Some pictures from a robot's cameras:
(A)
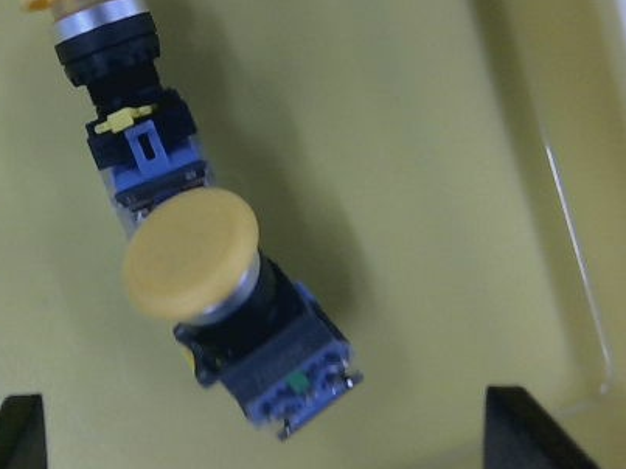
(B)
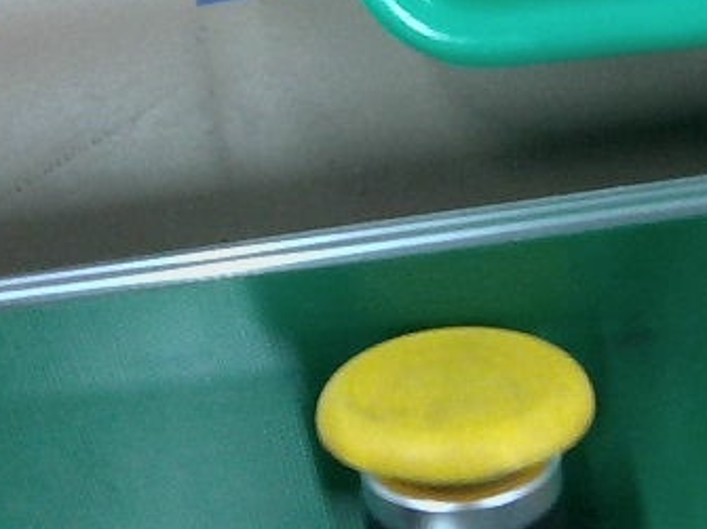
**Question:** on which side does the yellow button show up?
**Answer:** Right.

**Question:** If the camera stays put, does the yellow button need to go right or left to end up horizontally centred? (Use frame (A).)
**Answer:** Right.

